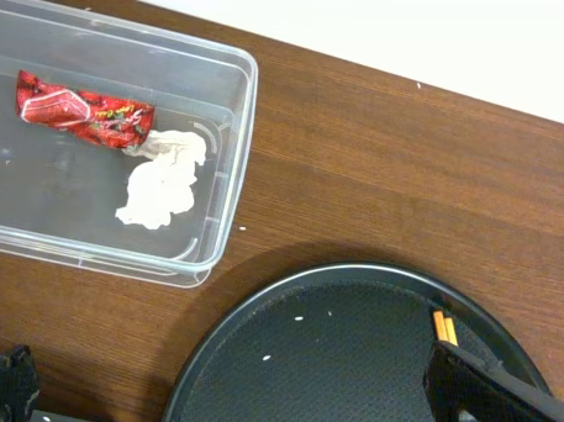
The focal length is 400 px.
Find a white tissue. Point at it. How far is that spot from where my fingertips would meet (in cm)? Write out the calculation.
Where the fingertips would meet: pixel (231, 364), depth ≈ 9.5 cm
White tissue: pixel (174, 148), depth ≈ 37.2 cm
Ahead = object depth - fingertip depth = 37.2 - 9.5 = 27.7 cm
Right of the fingertips ≈ -5.5 cm
Down from the fingertips ≈ -10.2 cm
Straight-line distance = sqrt(ahead^2 + right^2 + down^2) = sqrt(27.7^2 + (-5.5)^2 + (-10.2)^2) = 30.0 cm
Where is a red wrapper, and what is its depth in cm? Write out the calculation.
Location: (111, 121)
Edges: (16, 96), (149, 131)
Apparent span = sqrt((149 - 16)^2 + (131 - 96)^2) = 138 px
Actual span ≈ 13.3 cm
Distance = focal length * actual span / apparent span = 400 * 13.3 / 138 = 38.6 cm
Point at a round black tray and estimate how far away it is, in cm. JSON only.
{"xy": [302, 370], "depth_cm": 35.8}
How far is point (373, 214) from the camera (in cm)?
41.7
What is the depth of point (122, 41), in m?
0.349
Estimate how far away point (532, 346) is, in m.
0.396
